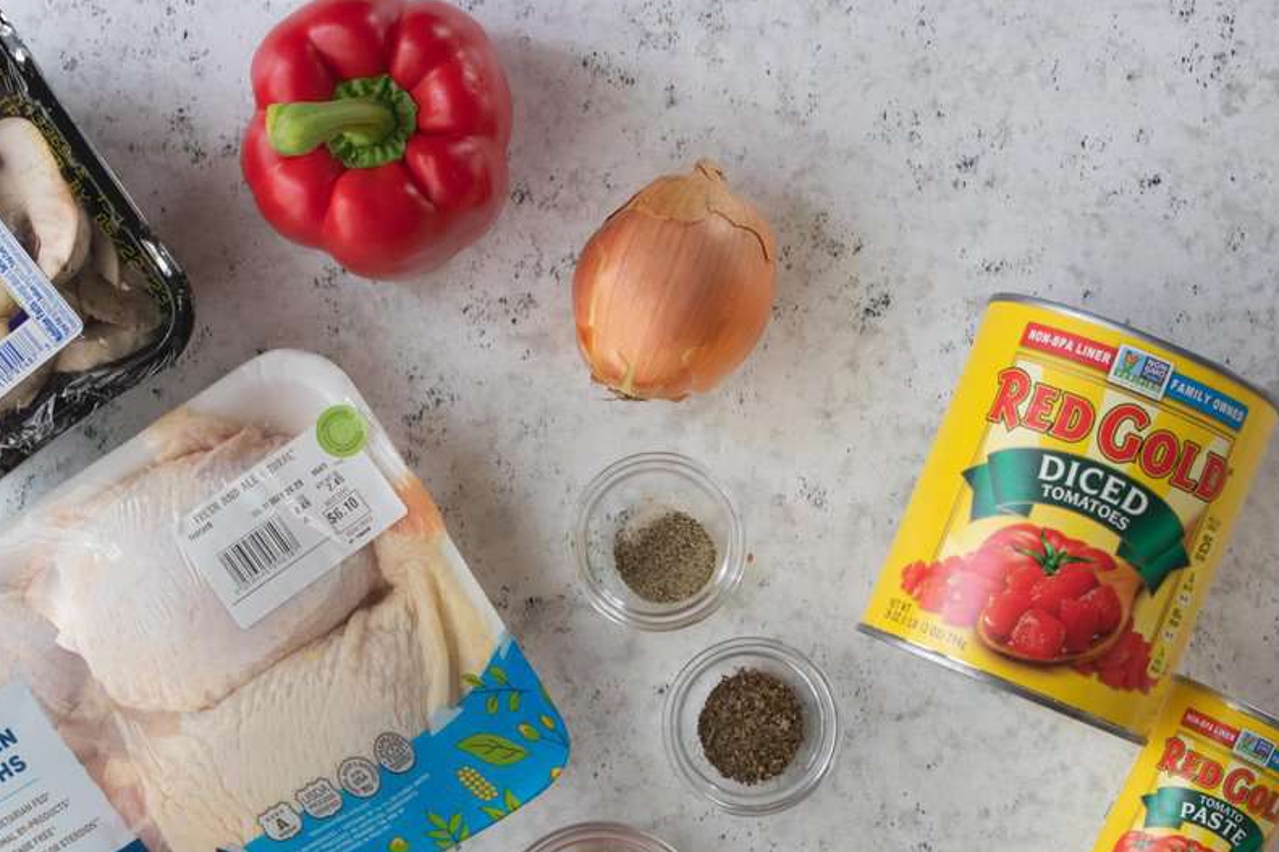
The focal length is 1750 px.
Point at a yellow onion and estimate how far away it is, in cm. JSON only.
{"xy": [675, 286], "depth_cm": 56.4}
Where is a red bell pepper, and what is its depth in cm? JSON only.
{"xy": [379, 131], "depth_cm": 56.1}
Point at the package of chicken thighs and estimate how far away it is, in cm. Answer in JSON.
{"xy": [154, 729], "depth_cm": 58.3}
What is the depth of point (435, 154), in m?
0.560
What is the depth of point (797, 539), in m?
0.616
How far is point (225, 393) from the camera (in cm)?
59.5
